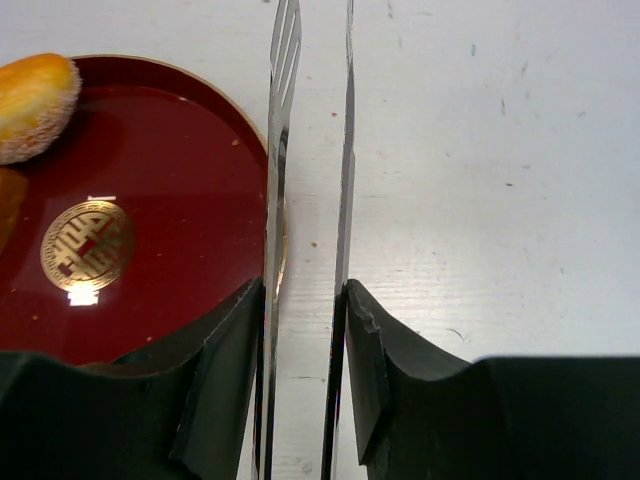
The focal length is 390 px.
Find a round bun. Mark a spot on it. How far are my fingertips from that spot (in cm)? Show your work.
Where the fingertips would meet: pixel (303, 289), depth ≈ 14.9 cm
Round bun: pixel (38, 84), depth ≈ 27.1 cm
Ahead = object depth - fingertip depth = 27.1 - 14.9 = 12.2 cm
Right of the fingertips ≈ -19.1 cm
Down from the fingertips ≈ -13.0 cm
Distance = √(ahead² + right² + down²) = √(12.2² + (-19.1)² + (-13.0)²) = 26.1 cm
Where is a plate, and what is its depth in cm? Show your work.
Location: (138, 232)
Opposite edges: (27, 196), (263, 239)
Apparent size = √((263 - 27)² + (239 - 196)²) = 240 px
True size ≈ 19.0 cm
Depth = focal length · true size / apparent size = 390 · 19.0 / 240 = 30.9 cm
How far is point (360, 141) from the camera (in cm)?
31.3
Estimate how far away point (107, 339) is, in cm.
27.2
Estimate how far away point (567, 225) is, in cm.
29.1
